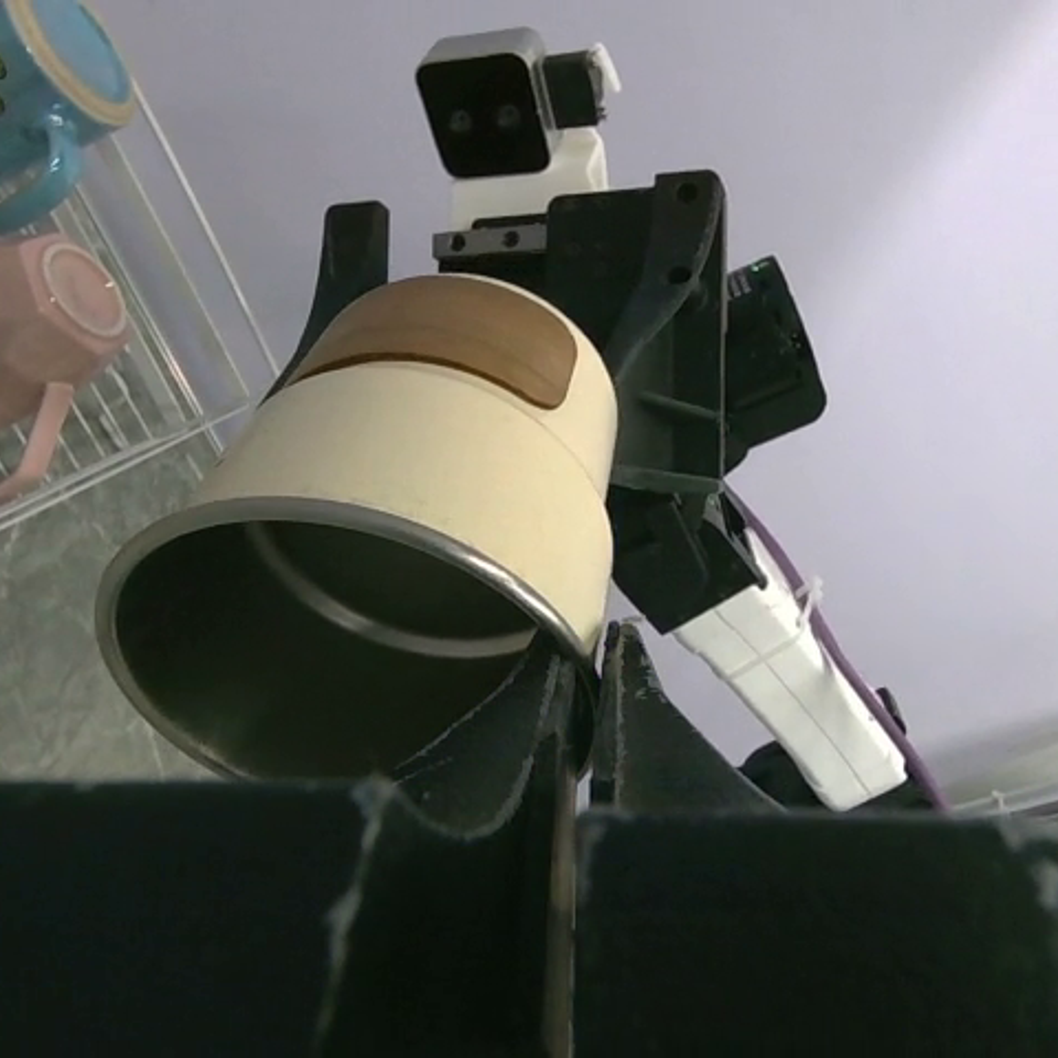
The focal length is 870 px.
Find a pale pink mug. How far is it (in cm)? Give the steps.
Pixel: (47, 314)
Opposite edges: (29, 239), (29, 488)
Span in pixels = 488 − 239 = 249 px
True span ≈ 11.8 cm
Depth = focal length × true span / span in pixels = 870 × 11.8 / 249 = 41.2 cm
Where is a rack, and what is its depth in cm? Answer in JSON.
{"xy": [192, 362], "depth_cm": 74.7}
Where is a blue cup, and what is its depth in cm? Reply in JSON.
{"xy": [51, 76], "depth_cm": 44.0}
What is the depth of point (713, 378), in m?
0.27
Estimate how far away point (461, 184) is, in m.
0.31
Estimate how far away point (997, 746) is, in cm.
92.8
